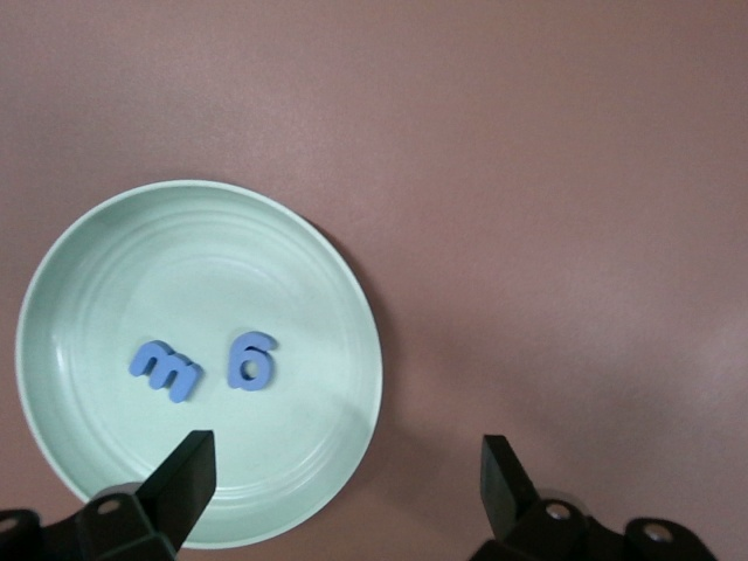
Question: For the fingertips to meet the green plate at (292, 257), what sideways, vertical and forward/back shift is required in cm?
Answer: 3.7 cm left, 7.0 cm up and 9.3 cm forward from the fingertips.

